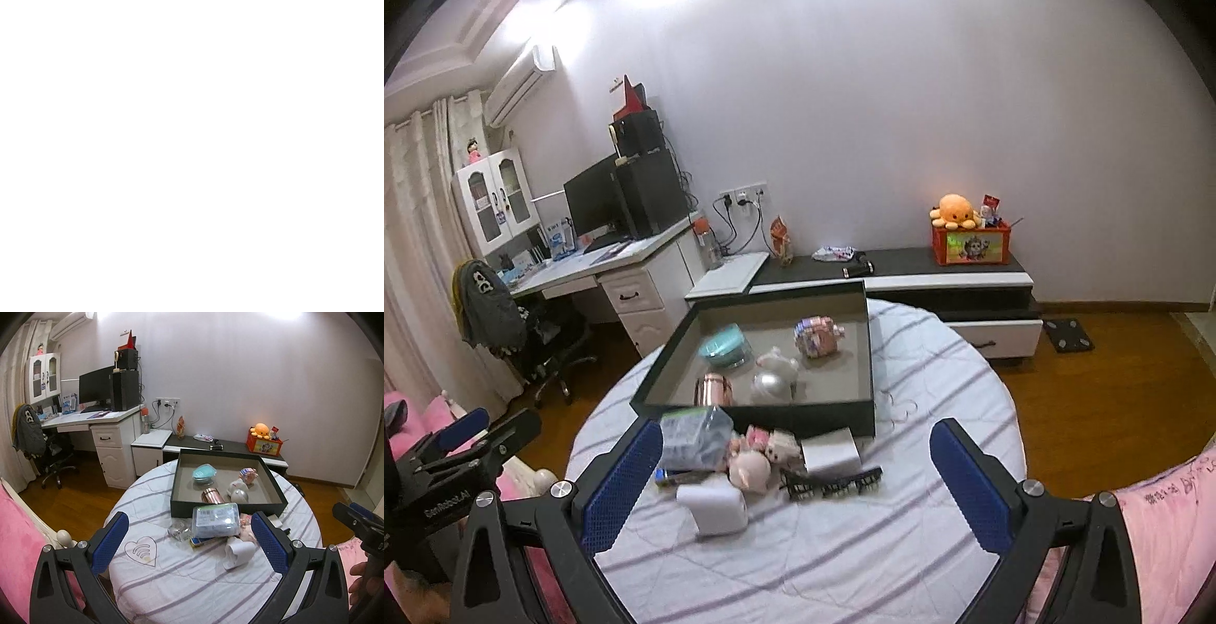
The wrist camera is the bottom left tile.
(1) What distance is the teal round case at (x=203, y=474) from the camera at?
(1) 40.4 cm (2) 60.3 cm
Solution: (1)
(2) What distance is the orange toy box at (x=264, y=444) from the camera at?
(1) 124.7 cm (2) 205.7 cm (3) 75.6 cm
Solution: (1)
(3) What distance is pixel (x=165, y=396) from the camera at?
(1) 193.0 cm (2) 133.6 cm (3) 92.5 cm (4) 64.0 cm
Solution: (2)
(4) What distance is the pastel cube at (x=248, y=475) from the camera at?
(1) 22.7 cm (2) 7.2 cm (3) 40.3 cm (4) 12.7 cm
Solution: (3)
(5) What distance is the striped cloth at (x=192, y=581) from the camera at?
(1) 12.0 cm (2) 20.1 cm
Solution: (2)
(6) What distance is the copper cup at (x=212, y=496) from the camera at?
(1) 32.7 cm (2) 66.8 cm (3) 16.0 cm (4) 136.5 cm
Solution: (1)
